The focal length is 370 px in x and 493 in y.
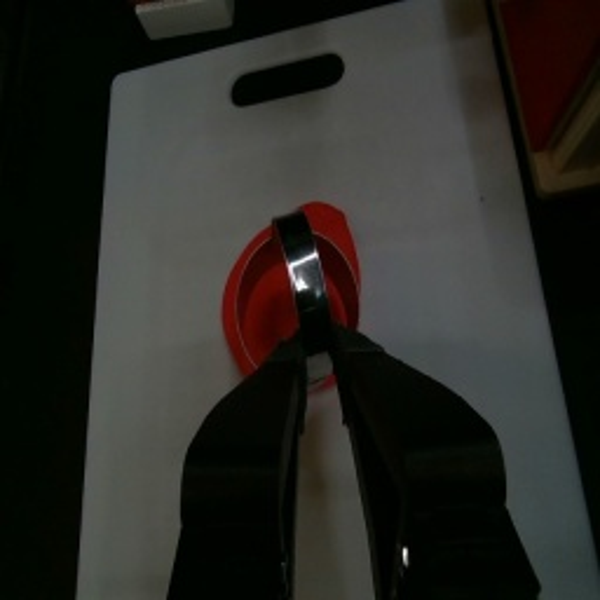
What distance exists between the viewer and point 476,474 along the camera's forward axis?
0.07 meters

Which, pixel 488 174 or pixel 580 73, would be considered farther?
pixel 488 174

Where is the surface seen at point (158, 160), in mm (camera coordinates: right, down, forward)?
(-102, -76, 264)

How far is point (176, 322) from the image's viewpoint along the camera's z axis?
0.767ft

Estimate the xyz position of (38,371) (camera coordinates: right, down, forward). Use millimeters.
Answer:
(-175, 36, 243)

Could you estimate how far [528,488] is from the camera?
18.4 cm

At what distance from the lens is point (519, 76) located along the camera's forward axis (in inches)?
8.69

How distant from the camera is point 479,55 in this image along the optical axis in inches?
9.45

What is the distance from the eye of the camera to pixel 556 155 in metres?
0.20

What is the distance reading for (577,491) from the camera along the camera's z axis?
0.18m

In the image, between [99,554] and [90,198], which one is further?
[90,198]

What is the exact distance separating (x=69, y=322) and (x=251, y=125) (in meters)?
0.16

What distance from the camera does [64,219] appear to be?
267mm

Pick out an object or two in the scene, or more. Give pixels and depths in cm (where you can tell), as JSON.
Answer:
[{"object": "metal cutter", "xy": [301, 258]}, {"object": "white cutting board", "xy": [165, 258], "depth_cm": 24.6}, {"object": "red dough", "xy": [258, 305], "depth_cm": 21.2}]

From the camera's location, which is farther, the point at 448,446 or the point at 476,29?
the point at 476,29

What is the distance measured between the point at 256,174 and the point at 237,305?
7.7cm

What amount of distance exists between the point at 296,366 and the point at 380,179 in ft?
0.50

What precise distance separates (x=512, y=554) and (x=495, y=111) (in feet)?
0.73
